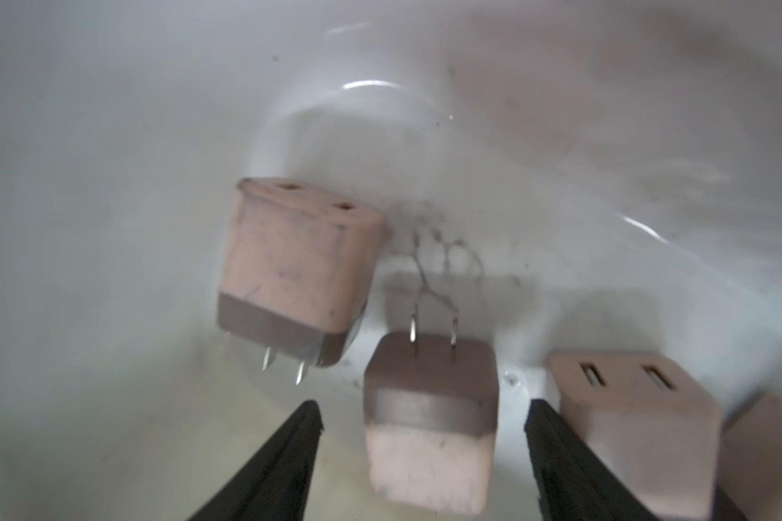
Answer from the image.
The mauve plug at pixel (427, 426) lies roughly 9 millimeters from the fingertips.
